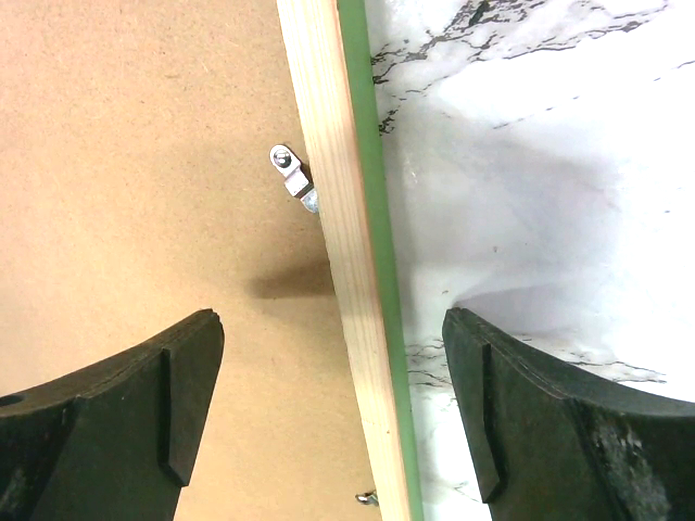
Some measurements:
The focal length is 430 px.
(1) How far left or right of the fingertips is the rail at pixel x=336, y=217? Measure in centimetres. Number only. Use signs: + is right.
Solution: +0.2
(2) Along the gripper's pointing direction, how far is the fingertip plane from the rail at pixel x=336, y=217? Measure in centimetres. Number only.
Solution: 0.8
